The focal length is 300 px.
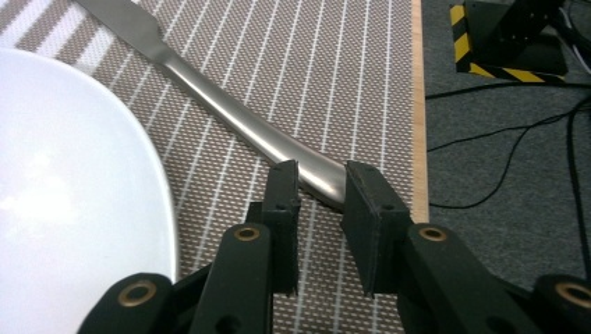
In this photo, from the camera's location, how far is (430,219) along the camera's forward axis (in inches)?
29.63

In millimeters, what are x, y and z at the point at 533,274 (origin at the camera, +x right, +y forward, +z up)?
(557, 701, -253)

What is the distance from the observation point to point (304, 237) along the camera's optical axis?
11.4 centimetres

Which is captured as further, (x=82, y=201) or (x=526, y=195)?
(x=526, y=195)

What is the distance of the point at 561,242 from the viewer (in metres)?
0.738

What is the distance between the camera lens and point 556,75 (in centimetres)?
96.7

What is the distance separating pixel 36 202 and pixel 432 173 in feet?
2.745

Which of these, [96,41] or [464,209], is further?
[464,209]

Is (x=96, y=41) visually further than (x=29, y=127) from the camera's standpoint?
Yes

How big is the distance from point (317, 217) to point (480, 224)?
79.3 centimetres

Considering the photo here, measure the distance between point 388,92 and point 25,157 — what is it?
0.156 m

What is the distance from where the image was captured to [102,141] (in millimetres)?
113

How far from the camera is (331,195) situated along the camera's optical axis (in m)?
0.097

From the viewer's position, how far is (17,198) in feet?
0.363

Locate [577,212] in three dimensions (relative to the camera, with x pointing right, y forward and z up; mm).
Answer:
(729, 774, -118)

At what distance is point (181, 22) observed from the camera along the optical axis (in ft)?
0.529

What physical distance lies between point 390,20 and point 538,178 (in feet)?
2.916
